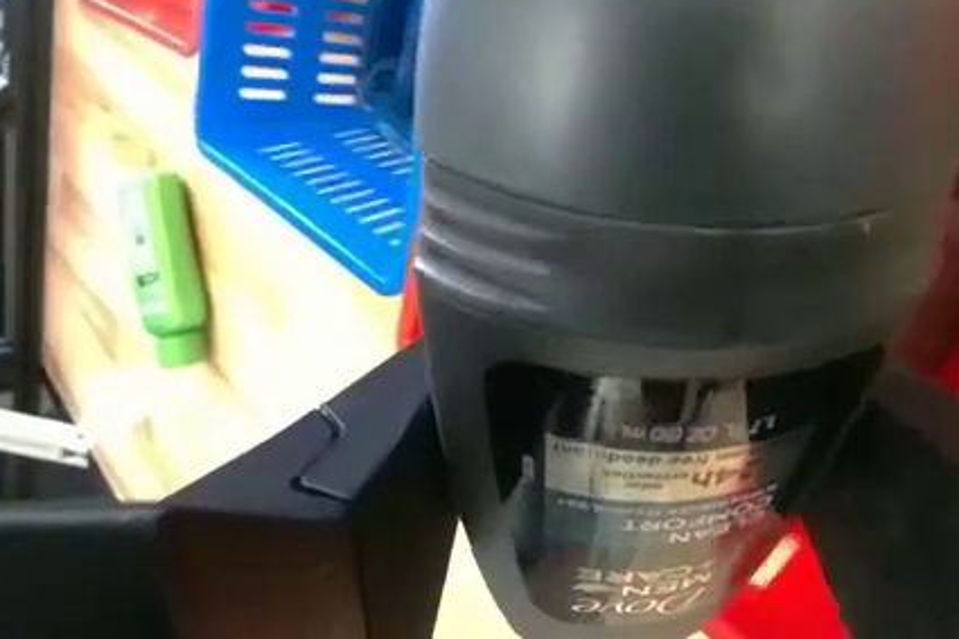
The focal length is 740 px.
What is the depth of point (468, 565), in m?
0.255
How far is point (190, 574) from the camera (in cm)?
3.6
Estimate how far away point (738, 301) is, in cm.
6.1
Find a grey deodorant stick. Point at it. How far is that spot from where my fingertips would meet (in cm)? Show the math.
Where the fingertips would meet: pixel (637, 356), depth ≈ 10.9 cm
Grey deodorant stick: pixel (693, 213), depth ≈ 5.8 cm
Ahead = object depth - fingertip depth = 5.8 - 10.9 = -5.1 cm
Right of the fingertips ≈ -0.1 cm
Down from the fingertips ≈ -2.0 cm
Distance = √(ahead² + right² + down²) = √((-5.1)² + (-0.1)² + (-2.0)²) = 5.5 cm
